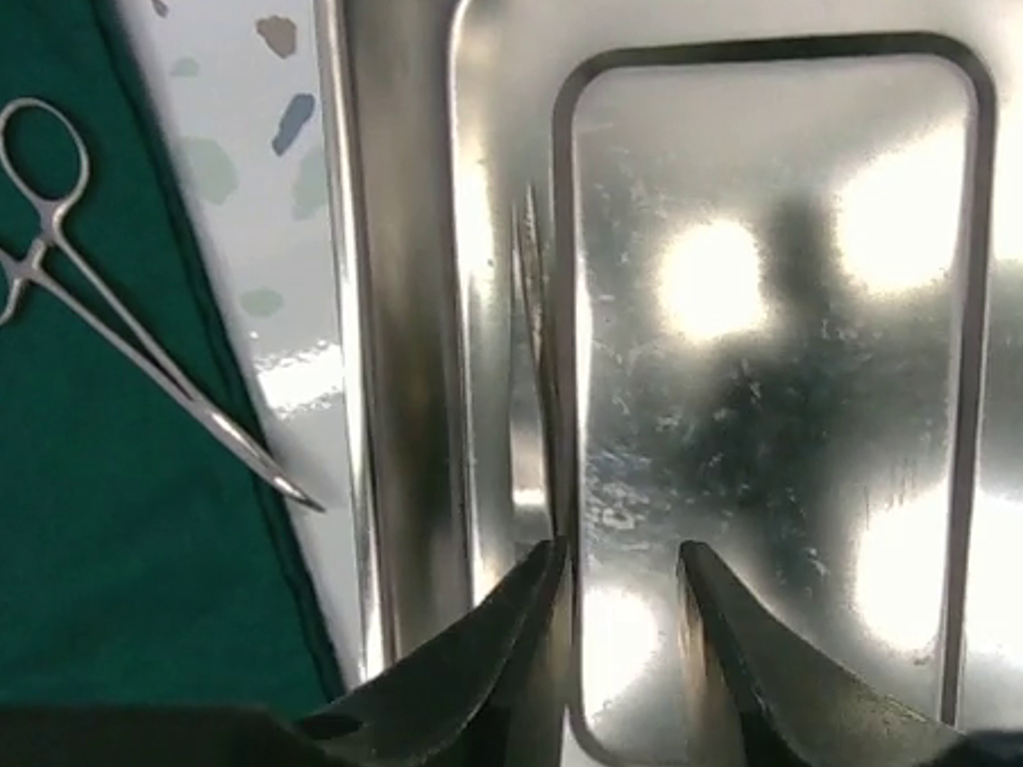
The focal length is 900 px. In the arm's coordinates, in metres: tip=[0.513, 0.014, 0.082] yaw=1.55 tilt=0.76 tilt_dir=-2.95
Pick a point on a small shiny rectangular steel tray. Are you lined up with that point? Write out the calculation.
Small shiny rectangular steel tray: pixel (892, 178)
Where the gripper would land if lowered vertically: (678, 493)
Error right in the picture ≈ 0.046 m
Error up in the picture ≈ 0.071 m
Picture right, in the arm's axes = (cos(yaw), sin(yaw)) = (cos(1.55), sin(1.55)) = (0.021, 1.000)
Picture up, in the arm's axes = (-sin(yaw), cos(yaw)) = (-1.000, 0.021)
Move = error right * picture right + error up * picture up = 0.046 * (0.021, 1.000) + 0.071 * (-1.000, 0.021) = (-0.070, 0.047) m
Target = tip + move = (0.513, 0.014) + (-0.070, 0.047) = (0.443, 0.061) m
Distance to move = sqrt((-0.070)^2 + 0.047^2) = 0.084 m
Lined up (within 0.02 m)? 0.084 >= 0.02, so no
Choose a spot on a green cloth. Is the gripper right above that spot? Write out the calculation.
Green cloth: pixel (85, 552)
Where the gripper would land if lowered vertically: (678, 493)
Error right in the picture ≈ -0.164 m
Error up in the picture ≈ -0.022 m
Picture right, in the arm's axes = (cos(yaw), sin(yaw)) = (cos(1.55), sin(1.55)) = (0.021, 1.000)
Picture up, in the arm's axes = (-sin(yaw), cos(yaw)) = (-1.000, 0.021)
Move = error right * picture right + error up * picture up = -0.164 * (0.021, 1.000) + (-0.022) * (-1.000, 0.021) = (0.019, -0.164) m
Target = tip + move = (0.513, 0.014) + (0.019, -0.164) = (0.532, -0.150) m
Distance to move = sqrt(0.019^2 + (-0.164)^2) = 0.165 m
Lined up (within 0.02 m)? 0.165 >= 0.02, so no
